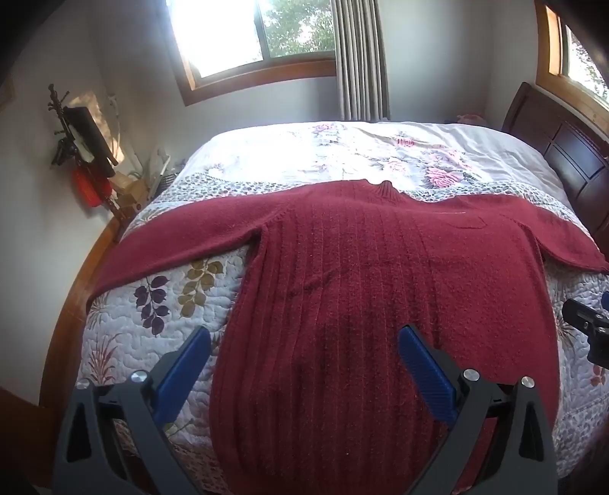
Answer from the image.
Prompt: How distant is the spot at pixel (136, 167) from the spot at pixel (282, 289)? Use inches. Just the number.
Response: 113.5

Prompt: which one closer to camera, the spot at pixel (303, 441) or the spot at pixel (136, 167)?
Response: spot at pixel (303, 441)

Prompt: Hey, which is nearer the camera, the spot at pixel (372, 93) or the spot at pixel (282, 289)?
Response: spot at pixel (282, 289)

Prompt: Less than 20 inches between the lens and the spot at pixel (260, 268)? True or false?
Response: true

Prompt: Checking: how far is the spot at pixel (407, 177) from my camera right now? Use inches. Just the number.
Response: 29.0

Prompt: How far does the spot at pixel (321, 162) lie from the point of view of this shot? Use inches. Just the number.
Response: 34.0

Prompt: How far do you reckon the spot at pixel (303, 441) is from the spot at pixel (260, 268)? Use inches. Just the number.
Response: 8.3

